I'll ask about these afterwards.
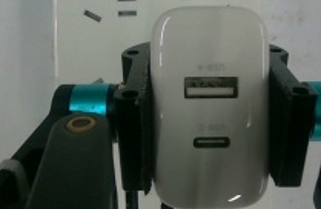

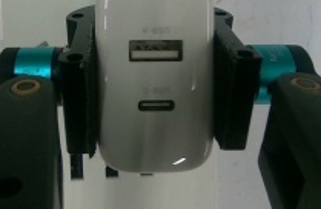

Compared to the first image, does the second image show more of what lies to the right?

yes

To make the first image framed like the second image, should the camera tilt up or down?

down

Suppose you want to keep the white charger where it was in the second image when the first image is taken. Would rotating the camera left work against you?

yes

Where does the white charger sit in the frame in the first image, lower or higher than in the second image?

lower

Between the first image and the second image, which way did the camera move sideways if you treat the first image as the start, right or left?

right

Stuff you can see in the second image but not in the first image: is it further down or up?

down

